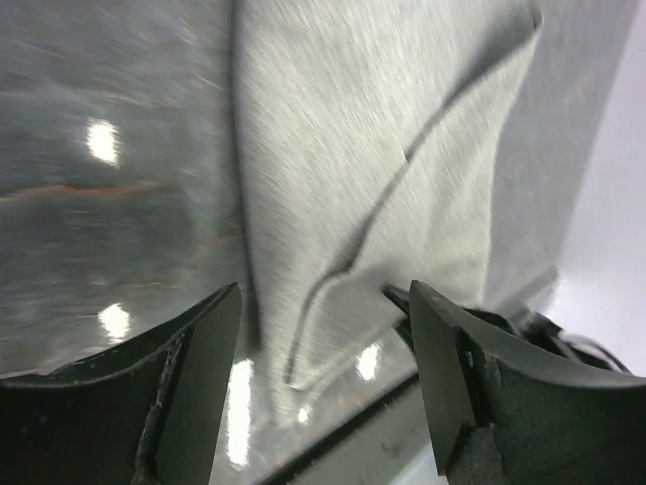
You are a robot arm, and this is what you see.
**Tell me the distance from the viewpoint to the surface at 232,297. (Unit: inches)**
I'd estimate 5.4 inches.

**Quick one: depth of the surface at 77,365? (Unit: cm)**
Somewhere near 7.7 centimeters.

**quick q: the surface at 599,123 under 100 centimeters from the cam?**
yes

